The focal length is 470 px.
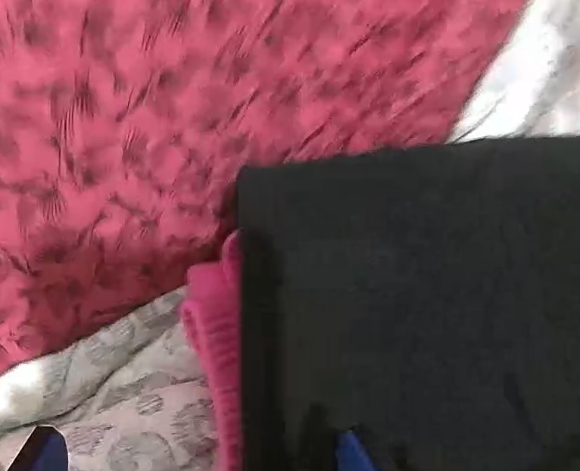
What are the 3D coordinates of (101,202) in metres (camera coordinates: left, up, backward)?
(0.060, 0.012, -0.140)

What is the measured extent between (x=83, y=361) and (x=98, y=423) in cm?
2.7

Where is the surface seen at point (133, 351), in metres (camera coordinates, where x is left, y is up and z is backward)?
(0.064, -0.048, -0.182)

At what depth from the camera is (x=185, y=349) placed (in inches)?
7.33

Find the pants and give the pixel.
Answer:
(497, 385)

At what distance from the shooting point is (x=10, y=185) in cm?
11.9

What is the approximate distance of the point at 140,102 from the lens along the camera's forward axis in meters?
0.13

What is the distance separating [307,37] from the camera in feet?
0.49

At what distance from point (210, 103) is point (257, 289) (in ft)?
0.20

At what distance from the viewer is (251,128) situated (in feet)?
0.52

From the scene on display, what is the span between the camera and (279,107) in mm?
160

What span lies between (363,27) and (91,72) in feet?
0.32

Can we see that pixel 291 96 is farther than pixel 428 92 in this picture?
No

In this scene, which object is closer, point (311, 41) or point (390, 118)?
point (311, 41)

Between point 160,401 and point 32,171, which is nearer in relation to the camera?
point 32,171

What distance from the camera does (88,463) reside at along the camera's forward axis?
0.15 metres

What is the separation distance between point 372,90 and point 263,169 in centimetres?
5.7

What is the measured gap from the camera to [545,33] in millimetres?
219
